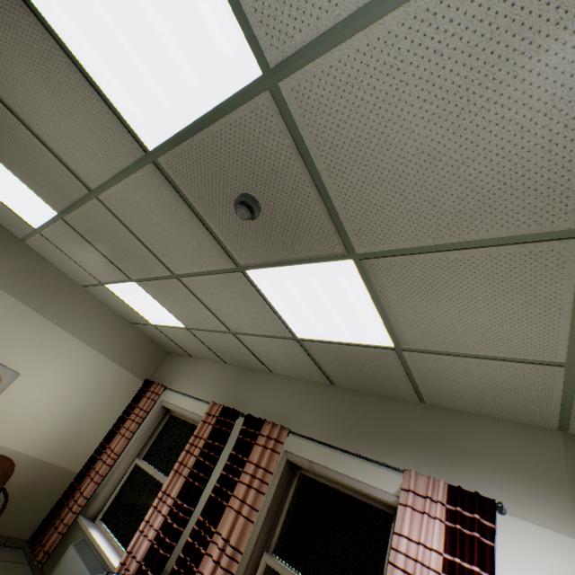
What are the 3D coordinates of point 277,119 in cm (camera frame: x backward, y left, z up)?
(-130, 5, 76)

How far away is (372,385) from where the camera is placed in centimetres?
304

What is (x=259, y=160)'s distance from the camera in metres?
1.50

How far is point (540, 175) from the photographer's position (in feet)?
3.46

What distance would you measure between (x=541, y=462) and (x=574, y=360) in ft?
3.56

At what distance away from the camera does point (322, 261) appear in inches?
75.5

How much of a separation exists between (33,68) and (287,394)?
12.1ft

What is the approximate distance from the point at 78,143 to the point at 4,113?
2.18 feet

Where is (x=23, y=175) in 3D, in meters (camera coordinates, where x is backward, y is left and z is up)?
(-2.70, 2.48, 1.05)

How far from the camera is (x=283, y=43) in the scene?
42.3 inches

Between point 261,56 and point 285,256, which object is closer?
point 261,56

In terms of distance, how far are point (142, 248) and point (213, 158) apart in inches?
63.5

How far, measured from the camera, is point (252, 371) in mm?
4352

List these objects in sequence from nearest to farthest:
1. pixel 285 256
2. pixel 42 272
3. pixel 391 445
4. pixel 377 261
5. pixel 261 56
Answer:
pixel 261 56, pixel 377 261, pixel 285 256, pixel 391 445, pixel 42 272

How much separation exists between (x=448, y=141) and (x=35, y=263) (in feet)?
18.0

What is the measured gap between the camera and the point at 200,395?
454cm

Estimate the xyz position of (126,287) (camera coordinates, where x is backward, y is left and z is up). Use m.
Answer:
(-3.94, 2.21, -0.01)

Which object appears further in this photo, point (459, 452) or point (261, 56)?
point (459, 452)

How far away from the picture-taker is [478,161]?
1.10m

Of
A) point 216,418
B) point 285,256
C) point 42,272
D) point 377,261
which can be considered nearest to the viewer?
point 377,261

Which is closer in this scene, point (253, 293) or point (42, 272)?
point (253, 293)

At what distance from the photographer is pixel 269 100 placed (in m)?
1.25

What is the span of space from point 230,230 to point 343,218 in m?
0.86
